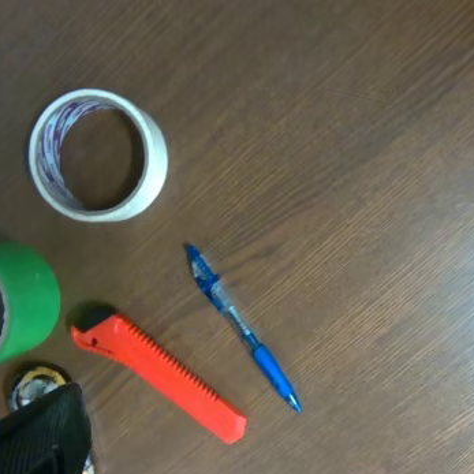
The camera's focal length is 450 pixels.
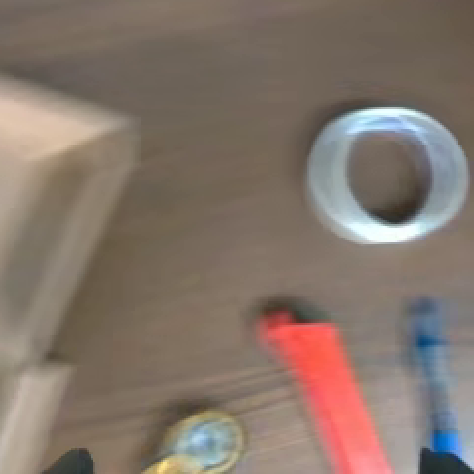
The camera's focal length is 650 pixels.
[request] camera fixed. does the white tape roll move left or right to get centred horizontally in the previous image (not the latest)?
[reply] right
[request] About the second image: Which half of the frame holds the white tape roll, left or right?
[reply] right
